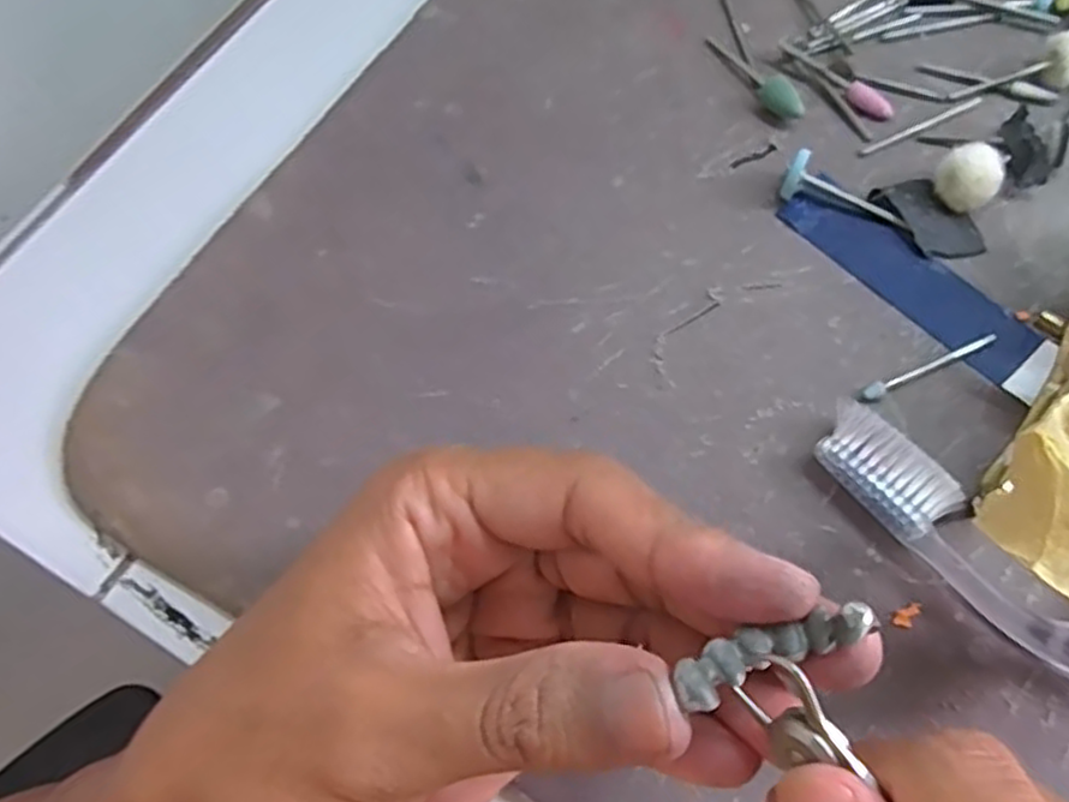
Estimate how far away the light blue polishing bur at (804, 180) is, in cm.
24.4
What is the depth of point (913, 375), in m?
0.228
